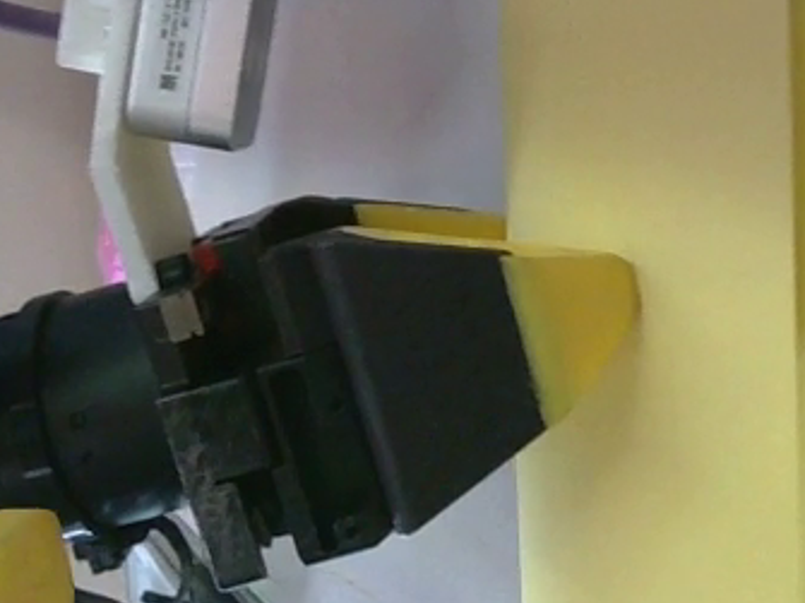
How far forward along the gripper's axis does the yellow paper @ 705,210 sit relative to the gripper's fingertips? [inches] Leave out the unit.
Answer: 4.7
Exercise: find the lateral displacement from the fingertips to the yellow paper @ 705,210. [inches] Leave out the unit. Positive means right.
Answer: +2.2
